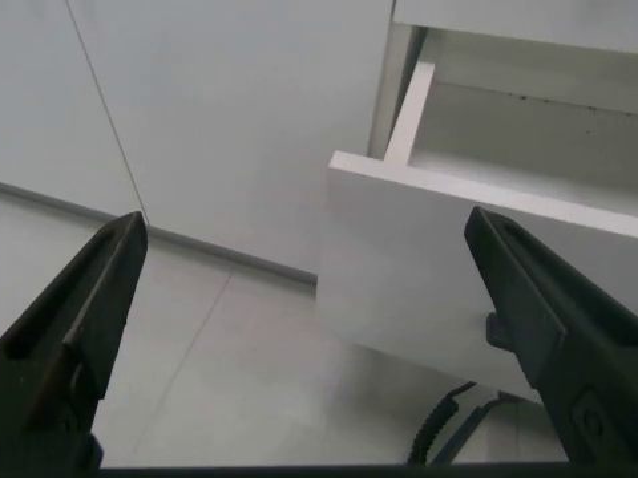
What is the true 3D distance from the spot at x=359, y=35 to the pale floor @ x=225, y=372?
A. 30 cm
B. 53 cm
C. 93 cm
B
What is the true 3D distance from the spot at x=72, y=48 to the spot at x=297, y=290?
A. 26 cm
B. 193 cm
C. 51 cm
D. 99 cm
C
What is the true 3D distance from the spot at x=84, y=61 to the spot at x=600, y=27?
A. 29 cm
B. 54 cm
B
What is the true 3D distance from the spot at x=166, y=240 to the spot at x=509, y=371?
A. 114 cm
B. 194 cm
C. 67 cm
C
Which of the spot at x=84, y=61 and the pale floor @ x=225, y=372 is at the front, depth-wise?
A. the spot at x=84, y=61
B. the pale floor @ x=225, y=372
A
